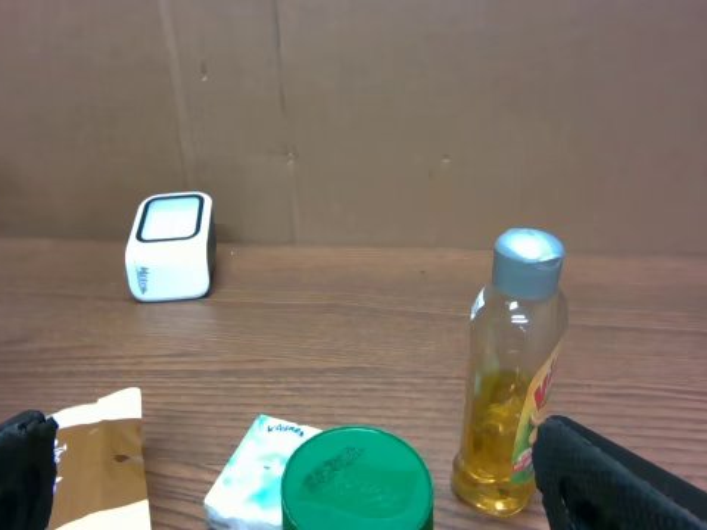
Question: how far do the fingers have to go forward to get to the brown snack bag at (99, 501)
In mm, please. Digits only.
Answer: 85

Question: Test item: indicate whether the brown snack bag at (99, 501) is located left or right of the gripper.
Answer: left

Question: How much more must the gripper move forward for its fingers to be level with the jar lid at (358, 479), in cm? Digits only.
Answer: 7.8

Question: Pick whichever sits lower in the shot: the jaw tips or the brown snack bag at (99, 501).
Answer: the brown snack bag at (99, 501)

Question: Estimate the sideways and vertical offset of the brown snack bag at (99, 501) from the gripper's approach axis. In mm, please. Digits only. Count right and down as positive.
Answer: [-99, +125]

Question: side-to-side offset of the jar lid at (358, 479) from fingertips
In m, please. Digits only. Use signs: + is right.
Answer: +0.022

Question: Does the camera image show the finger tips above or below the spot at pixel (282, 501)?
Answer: above

